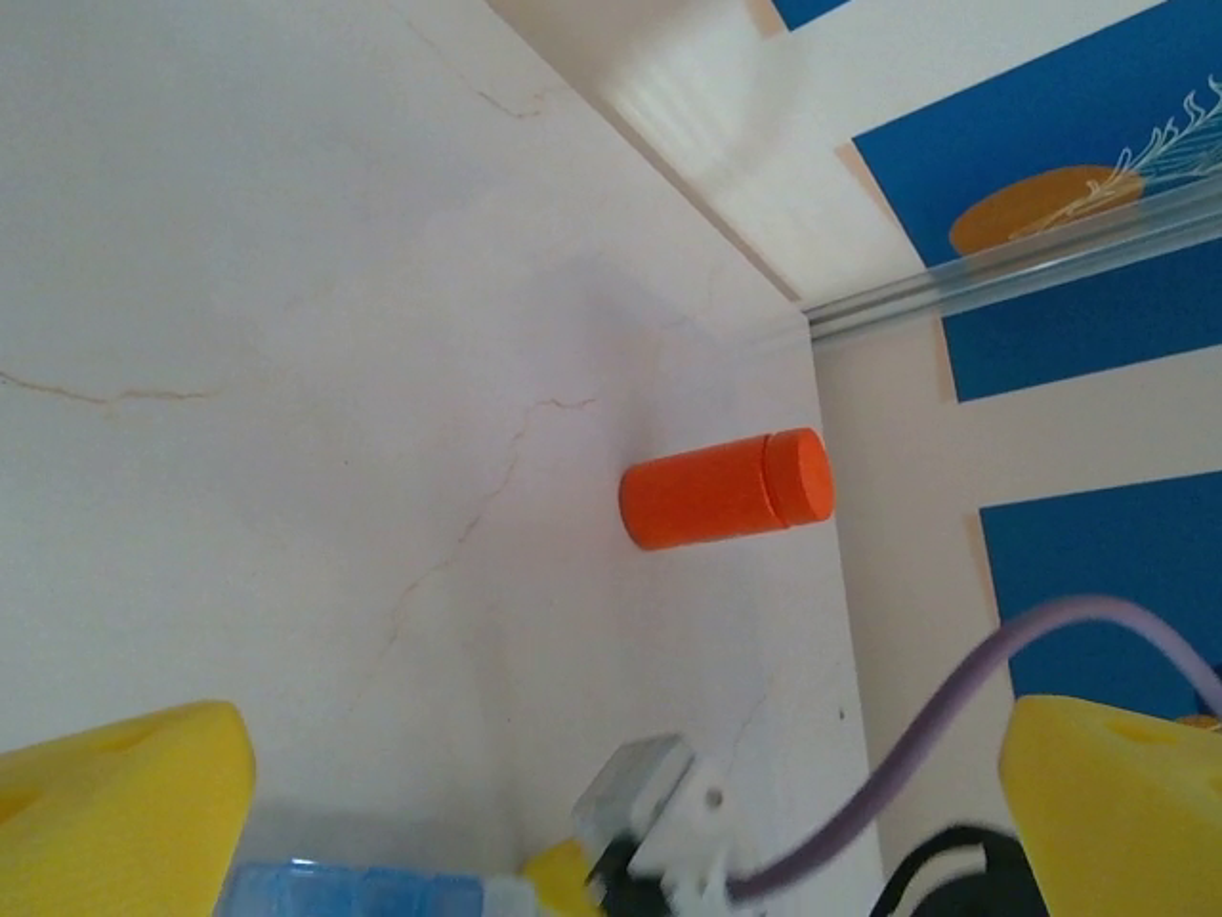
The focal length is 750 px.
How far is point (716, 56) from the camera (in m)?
0.496
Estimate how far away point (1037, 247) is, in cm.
73.4
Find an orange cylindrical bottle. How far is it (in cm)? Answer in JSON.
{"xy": [724, 491], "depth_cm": 39.5}
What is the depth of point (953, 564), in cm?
73.7
